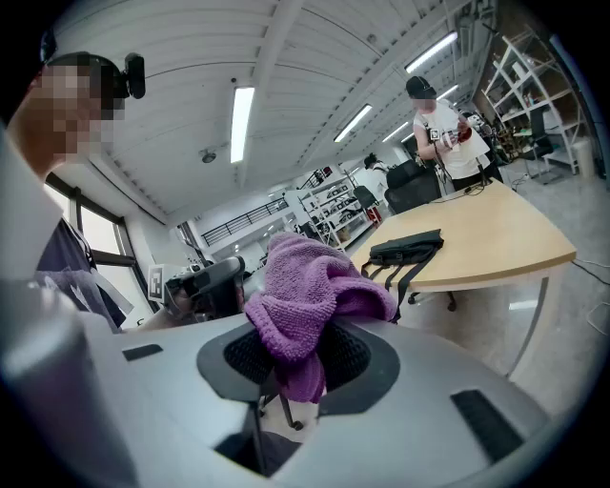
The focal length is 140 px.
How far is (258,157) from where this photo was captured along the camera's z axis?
9.157 feet

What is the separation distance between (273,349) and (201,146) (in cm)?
268.0

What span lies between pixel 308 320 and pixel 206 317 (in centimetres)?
22.7

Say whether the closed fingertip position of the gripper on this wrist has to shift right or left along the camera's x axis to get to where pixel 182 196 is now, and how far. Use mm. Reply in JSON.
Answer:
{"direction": "left", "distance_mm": 2471}

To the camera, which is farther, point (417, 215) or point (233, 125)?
point (233, 125)

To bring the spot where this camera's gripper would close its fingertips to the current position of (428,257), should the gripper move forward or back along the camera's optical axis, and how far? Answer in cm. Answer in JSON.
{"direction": "forward", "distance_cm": 33.0}

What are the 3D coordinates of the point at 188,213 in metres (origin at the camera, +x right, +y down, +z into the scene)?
(-2.617, -0.601, 2.754)

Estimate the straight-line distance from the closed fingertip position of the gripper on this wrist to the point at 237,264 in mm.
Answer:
132

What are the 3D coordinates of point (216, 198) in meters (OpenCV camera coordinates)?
(-2.051, -0.990, 3.067)

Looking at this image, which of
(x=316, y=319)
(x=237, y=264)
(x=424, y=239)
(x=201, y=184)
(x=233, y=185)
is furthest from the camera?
(x=233, y=185)

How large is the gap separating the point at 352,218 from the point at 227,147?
3.59 meters

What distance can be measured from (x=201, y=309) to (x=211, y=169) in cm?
295.9

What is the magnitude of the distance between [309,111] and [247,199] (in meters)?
3.86

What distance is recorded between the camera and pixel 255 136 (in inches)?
85.13

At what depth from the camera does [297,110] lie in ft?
6.55

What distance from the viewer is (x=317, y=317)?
0.07m

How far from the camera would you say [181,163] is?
5.630 feet

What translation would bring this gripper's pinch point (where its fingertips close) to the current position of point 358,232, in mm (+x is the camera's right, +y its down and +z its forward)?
(1666, -298, 4017)

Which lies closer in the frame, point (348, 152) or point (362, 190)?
point (362, 190)

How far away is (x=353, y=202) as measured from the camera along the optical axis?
14.172 ft

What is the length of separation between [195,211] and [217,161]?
4.442 ft

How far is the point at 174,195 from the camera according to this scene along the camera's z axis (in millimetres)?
2209

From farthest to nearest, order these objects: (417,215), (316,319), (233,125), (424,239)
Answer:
(233,125) > (417,215) > (424,239) > (316,319)

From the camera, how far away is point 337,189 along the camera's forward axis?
4249 millimetres

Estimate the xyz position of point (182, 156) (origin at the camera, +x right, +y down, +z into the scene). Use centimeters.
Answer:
(-183.3, -127.2, 162.4)

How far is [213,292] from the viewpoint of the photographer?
0.21 meters

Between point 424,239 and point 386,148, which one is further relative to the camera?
point 386,148
